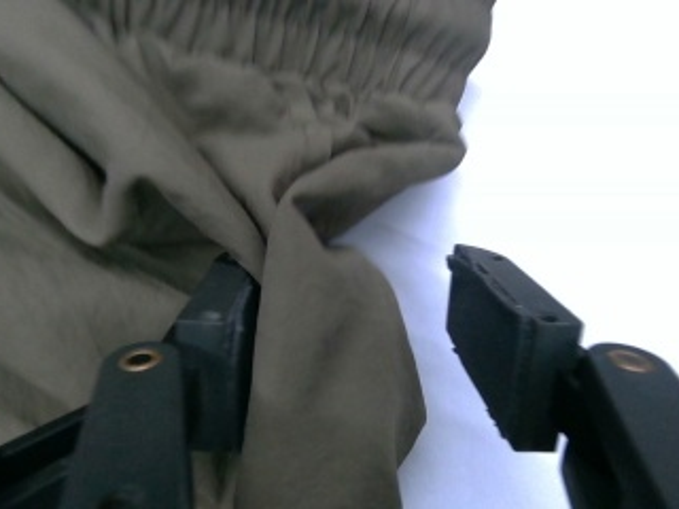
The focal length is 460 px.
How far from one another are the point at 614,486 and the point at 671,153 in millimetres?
163

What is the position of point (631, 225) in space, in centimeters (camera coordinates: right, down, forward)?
(10.5, -1.0, 17.0)

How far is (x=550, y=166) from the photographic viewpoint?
176mm

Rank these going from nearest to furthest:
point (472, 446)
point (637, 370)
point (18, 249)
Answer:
point (637, 370) → point (18, 249) → point (472, 446)

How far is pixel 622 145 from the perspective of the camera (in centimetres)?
18.0

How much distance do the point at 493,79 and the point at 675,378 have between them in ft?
0.484

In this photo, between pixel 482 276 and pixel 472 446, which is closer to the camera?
pixel 482 276

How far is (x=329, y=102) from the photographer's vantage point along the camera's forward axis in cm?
12.7

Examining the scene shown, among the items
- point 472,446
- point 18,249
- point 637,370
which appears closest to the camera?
point 637,370

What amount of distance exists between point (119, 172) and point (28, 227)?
0.032 meters

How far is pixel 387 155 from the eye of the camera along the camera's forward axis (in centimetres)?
12.0

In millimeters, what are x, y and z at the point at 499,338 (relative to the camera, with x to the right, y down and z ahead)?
(28, 15, 82)

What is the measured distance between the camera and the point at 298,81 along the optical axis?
124 millimetres

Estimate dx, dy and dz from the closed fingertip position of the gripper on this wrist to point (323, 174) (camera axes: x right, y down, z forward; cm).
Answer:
(-0.8, -2.7, -0.4)

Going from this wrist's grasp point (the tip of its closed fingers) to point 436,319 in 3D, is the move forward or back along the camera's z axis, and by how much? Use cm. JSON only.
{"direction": "forward", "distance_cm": 4.8}

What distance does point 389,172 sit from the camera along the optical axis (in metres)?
0.118

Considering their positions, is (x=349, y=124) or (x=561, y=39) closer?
(x=349, y=124)

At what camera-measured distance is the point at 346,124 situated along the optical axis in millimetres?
125

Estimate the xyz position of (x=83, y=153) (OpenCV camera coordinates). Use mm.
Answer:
(-64, -25, 111)

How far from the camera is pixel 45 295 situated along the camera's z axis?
0.346ft

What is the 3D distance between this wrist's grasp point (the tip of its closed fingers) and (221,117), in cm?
5.5

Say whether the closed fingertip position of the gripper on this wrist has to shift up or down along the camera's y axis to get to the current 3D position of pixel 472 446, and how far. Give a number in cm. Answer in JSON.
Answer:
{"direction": "down", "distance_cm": 5.3}

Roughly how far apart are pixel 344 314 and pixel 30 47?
0.090 m

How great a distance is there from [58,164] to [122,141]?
2.2cm

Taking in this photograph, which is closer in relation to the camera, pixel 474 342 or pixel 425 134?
pixel 474 342

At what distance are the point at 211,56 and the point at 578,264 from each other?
13.8 centimetres

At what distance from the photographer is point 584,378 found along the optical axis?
0.072 m
